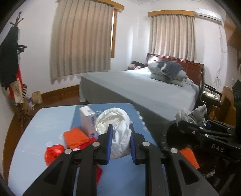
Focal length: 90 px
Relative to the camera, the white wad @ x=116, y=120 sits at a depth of 12 cm.
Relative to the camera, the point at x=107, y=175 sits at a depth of 19 cm.
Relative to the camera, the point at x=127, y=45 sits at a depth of 257 cm.
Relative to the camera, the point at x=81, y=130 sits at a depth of 33 cm.
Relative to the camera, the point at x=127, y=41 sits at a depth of 249 cm.
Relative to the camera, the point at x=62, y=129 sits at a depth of 32 cm.
